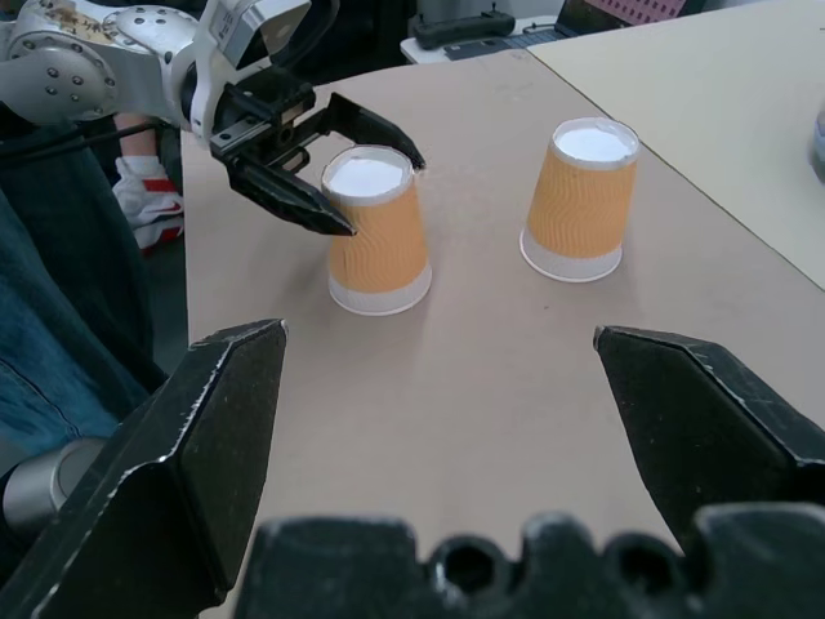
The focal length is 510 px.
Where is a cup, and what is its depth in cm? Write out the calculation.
Position in the image: (576, 219)
Opposite edges: (565, 280), (592, 118)
Apparent size = sqrt((592 - 565)^2 + (280 - 118)^2) = 164 px
True size ≈ 10.3 cm
Depth = focal length * true size / apparent size = 510 * 10.3 / 164 = 32.0 cm
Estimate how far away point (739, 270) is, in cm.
34.4
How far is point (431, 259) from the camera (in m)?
0.364
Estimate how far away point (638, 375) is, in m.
0.088
